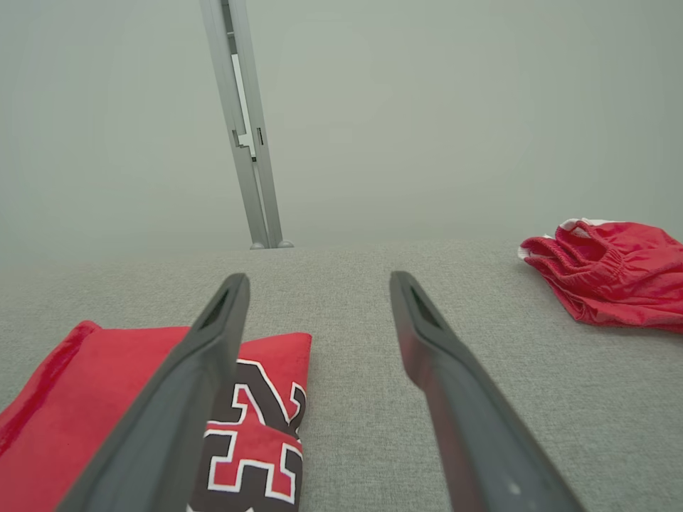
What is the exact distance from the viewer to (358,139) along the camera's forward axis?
73.0cm

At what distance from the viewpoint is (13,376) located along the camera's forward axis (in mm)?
287

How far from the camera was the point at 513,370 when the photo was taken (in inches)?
10.81

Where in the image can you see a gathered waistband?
[591, 259]

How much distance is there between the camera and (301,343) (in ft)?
0.880

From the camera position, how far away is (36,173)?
759 mm

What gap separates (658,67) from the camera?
26.41 inches

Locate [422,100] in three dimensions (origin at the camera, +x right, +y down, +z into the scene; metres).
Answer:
(0.157, -0.301, 0.697)

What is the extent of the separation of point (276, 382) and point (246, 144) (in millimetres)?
619

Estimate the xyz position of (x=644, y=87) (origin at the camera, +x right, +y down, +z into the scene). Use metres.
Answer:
(0.567, -0.316, 0.687)

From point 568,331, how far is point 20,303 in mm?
604

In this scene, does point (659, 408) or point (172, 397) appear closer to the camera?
point (172, 397)

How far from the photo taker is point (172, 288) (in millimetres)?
409

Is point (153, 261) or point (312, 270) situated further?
point (153, 261)

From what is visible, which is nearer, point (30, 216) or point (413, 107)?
point (413, 107)

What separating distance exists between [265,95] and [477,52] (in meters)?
0.403

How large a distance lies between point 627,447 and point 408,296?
0.728 ft

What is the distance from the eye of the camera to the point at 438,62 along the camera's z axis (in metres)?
0.668
